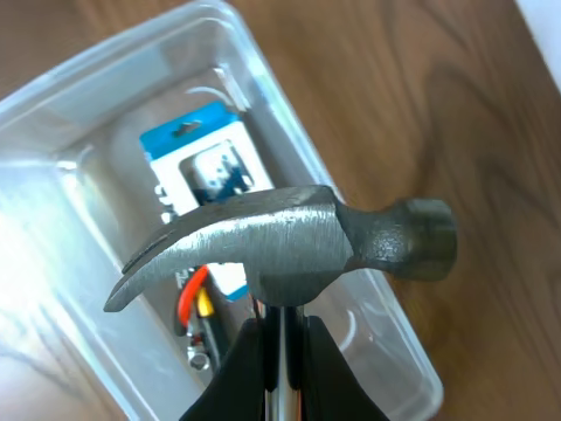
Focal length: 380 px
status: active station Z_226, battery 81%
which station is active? Z_226
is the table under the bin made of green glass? no, it's brown and looks like wood
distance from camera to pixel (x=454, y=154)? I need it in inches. 14.2
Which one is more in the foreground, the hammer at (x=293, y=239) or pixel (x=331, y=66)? hammer at (x=293, y=239)
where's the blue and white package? it's inside the clear plastic bin.
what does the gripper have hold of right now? a claw hammer
